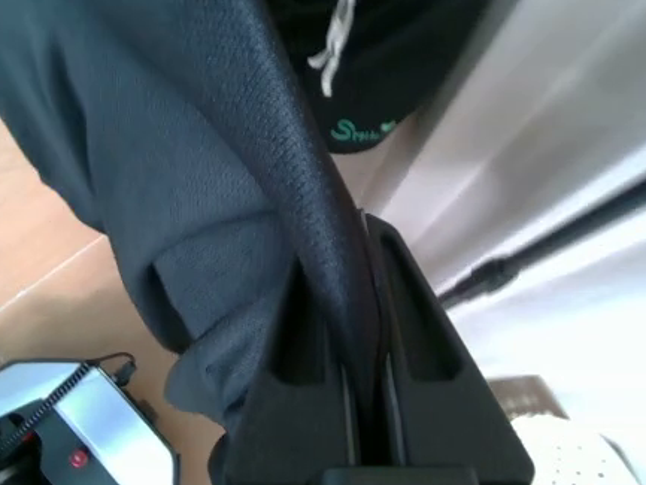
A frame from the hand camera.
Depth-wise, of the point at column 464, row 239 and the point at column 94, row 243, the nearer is the point at column 464, row 239.
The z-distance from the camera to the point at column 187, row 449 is 106 cm.
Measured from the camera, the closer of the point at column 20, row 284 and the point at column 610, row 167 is the point at column 610, row 167.
